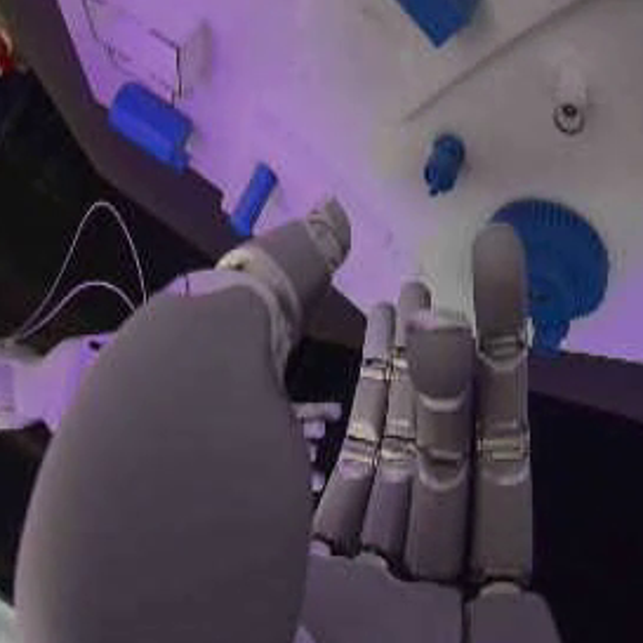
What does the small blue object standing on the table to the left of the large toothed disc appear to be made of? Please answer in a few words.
It appears to be plastic.
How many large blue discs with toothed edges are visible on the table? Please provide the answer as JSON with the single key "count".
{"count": 1}
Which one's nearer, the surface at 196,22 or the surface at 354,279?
Pretty sure it's the surface at 196,22.
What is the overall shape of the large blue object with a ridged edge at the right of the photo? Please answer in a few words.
Round and disc-like.
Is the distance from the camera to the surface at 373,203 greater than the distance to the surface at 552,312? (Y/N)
Y.
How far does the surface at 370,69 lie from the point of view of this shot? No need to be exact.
I'd say 110 millimetres.
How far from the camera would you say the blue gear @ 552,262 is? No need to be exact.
Approximately 116 millimetres.
